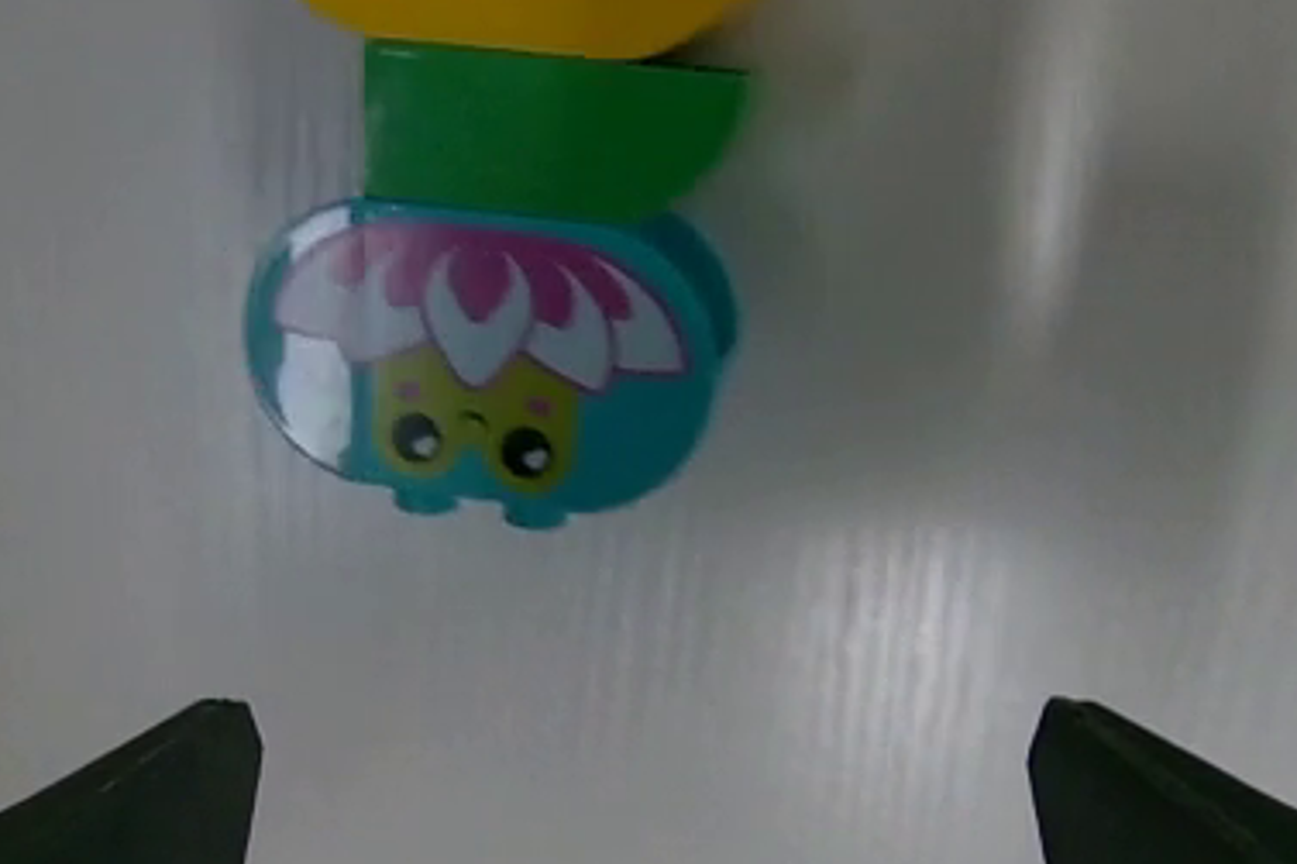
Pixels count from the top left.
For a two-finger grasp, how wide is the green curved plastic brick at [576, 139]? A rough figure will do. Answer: 2 centimetres.
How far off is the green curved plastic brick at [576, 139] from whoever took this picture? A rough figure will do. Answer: 16 centimetres.
